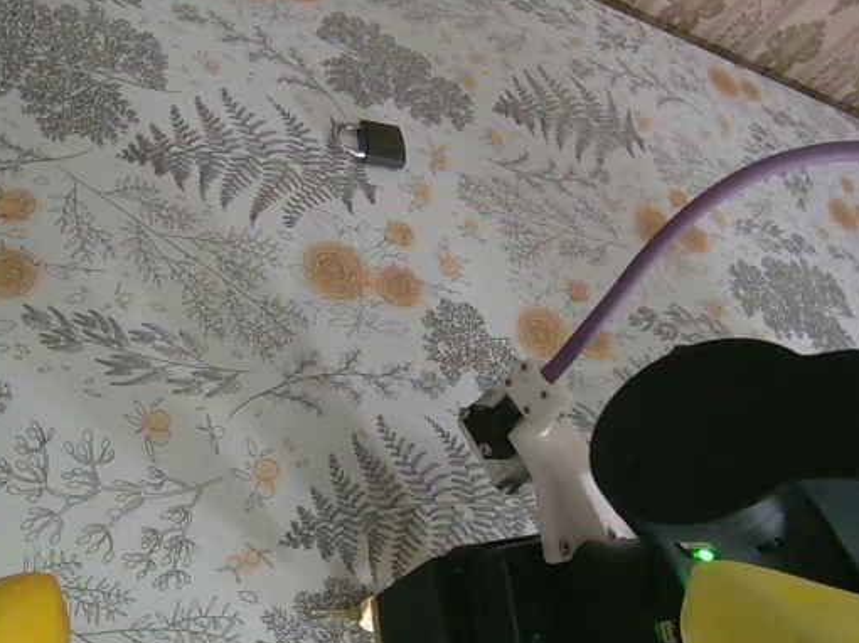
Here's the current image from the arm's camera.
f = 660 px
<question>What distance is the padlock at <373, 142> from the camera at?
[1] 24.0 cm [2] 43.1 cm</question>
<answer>[2] 43.1 cm</answer>
